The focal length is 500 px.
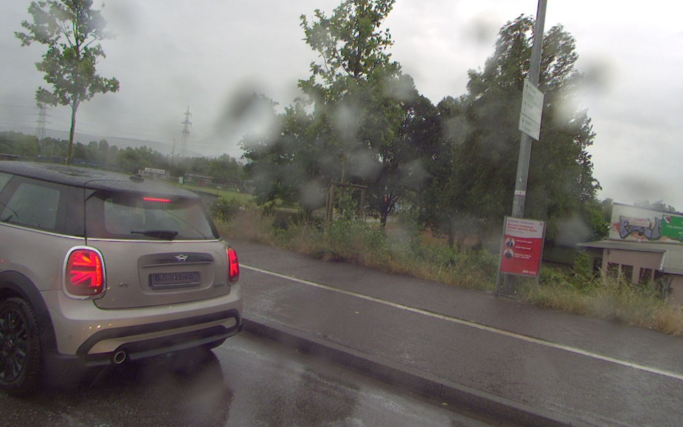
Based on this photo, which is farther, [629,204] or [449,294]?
[629,204]

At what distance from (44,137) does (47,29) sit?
20.3 ft

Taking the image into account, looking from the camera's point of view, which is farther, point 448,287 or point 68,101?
point 68,101

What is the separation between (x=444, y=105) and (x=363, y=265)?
31675 millimetres

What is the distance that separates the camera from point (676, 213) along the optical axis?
47061mm

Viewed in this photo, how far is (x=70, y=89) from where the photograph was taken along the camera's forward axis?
17.5 meters

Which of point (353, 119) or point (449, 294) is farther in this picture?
point (353, 119)

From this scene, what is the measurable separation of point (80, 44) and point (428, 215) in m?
32.1

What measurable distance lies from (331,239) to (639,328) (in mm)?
5693

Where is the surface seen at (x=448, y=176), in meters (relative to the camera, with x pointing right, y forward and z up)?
(9.44, 43.08, 3.17)

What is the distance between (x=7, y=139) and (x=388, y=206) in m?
27.9

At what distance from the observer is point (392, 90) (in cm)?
1004

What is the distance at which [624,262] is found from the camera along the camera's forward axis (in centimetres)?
3374

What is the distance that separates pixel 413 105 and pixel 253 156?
1443cm

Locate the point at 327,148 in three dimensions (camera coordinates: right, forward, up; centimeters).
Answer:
(-109, 4167, 526)

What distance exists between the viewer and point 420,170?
3881 centimetres

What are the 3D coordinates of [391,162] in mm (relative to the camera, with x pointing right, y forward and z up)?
(4899, 47715, 4738)

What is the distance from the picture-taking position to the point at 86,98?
1830cm

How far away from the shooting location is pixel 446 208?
117ft

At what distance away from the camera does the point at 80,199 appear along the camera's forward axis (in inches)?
133

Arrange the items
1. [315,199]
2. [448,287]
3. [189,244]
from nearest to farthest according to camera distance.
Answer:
1. [189,244]
2. [448,287]
3. [315,199]

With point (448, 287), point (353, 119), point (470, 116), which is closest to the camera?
point (448, 287)

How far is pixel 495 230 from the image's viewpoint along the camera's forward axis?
32.9 m
